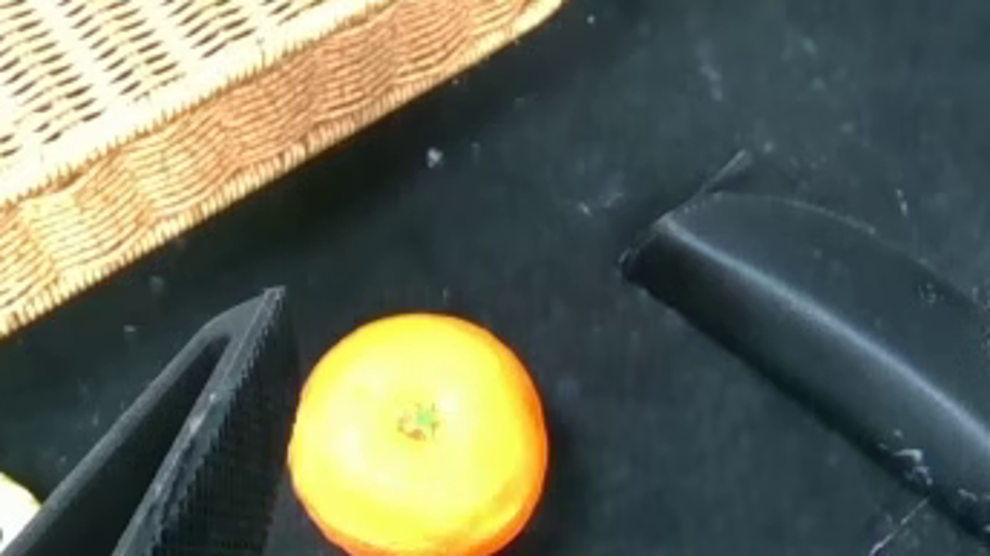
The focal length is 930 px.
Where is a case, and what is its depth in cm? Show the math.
Location: (859, 373)
Endpoints: (836, 425), (939, 283)
Size in the image = sqrt((939 - 836)^2 + (425 - 283)^2) = 175 px
Physical size: about 6.0 cm
Distance = focal length * physical size / size in the image = 930 * 6.0 / 175 = 31.9 cm
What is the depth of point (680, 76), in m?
0.361
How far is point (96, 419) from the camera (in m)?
0.288
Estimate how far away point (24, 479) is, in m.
0.279
